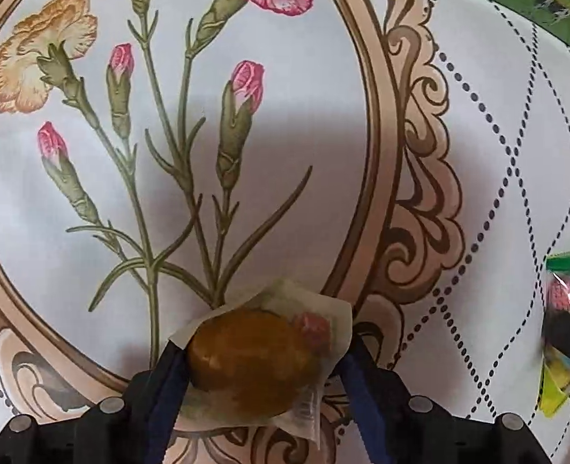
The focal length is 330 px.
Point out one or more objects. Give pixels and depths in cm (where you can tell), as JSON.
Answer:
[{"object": "clear wrapper", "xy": [255, 363]}, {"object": "flowered tablecloth", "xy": [207, 131], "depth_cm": 9.4}]

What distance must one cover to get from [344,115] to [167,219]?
0.064 m

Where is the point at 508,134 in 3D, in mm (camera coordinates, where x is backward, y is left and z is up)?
(-107, -91, 40)

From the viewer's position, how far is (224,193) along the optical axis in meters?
0.098

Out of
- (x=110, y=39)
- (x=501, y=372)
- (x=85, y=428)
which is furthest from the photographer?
(x=501, y=372)

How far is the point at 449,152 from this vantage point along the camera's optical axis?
0.106m

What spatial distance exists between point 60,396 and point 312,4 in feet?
0.557

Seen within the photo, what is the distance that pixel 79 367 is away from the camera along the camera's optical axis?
93mm

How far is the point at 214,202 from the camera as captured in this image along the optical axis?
98 millimetres

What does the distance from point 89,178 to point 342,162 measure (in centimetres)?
8.0

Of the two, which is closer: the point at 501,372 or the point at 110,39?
the point at 110,39

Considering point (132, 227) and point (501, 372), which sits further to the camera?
point (501, 372)

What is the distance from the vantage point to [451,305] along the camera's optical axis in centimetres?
11.2

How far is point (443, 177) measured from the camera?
107mm

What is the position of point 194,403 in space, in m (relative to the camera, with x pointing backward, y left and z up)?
(-0.094, 0.029, -0.055)

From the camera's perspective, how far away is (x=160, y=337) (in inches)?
3.86

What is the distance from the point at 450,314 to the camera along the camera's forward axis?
112mm

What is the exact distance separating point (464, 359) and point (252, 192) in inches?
4.17
